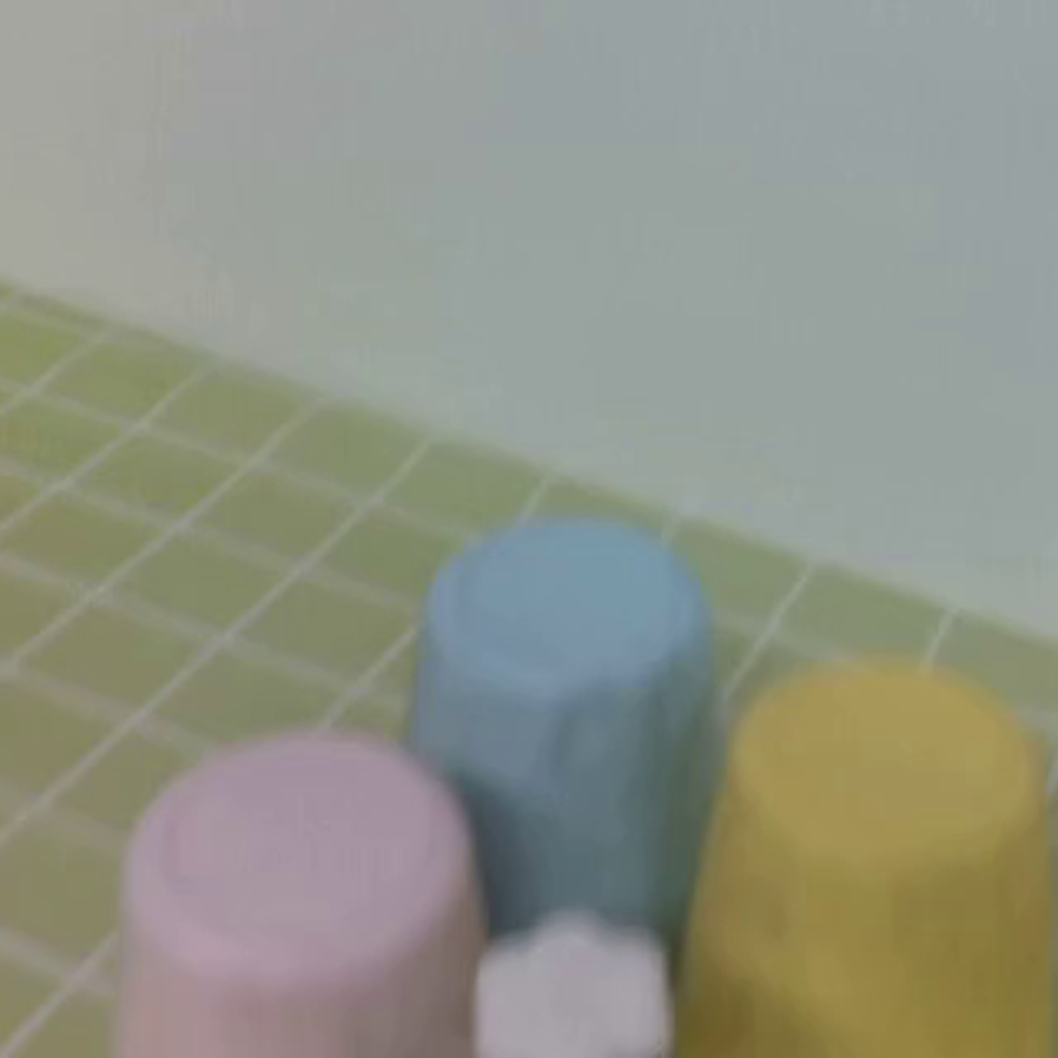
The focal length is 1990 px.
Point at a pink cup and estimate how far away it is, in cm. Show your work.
Location: (302, 900)
Edge pixels: (123, 894), (477, 894)
Size in pixels = 477 - 123 = 354 px
Actual size ≈ 6.0 cm
Depth = focal length * actual size / size in pixels = 1990 * 6.0 / 354 = 33.7 cm
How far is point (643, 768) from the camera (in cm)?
39.3
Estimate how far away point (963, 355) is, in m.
0.597
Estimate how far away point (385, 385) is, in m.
0.730
